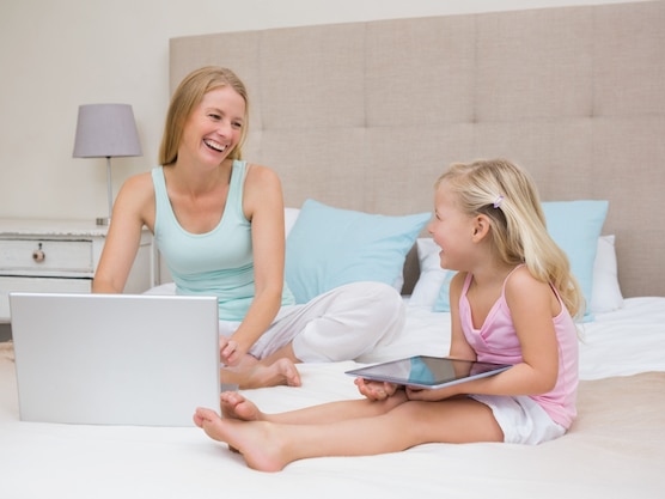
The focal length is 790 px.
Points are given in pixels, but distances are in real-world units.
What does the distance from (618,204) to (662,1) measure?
66 cm

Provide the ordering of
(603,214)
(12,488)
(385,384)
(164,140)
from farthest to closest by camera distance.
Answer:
(603,214), (164,140), (385,384), (12,488)

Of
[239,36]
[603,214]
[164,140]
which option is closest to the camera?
[164,140]

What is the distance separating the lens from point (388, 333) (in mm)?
1924

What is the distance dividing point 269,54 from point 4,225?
1.22m

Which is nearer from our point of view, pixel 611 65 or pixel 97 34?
pixel 611 65

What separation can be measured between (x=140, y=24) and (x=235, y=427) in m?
2.46

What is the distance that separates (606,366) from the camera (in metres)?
1.80

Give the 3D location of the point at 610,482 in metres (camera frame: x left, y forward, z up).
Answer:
(-0.38, 1.09, -0.32)

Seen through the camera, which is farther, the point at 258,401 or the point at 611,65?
the point at 611,65

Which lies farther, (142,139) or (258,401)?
(142,139)

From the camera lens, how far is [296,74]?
288 cm

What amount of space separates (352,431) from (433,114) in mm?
1735

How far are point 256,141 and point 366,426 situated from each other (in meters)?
1.88

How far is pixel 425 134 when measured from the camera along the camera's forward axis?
2758 mm

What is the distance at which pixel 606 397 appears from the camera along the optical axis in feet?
5.08

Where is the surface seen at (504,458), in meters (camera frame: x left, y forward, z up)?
(-0.26, 1.19, -0.32)

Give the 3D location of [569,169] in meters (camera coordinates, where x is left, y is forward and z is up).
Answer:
(-0.79, 2.64, 0.27)

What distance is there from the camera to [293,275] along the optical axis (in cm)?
245

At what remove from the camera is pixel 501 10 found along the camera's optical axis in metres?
2.79

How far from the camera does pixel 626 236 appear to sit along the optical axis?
8.52ft

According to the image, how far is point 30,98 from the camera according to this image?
134 inches

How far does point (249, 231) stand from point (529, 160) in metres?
1.20
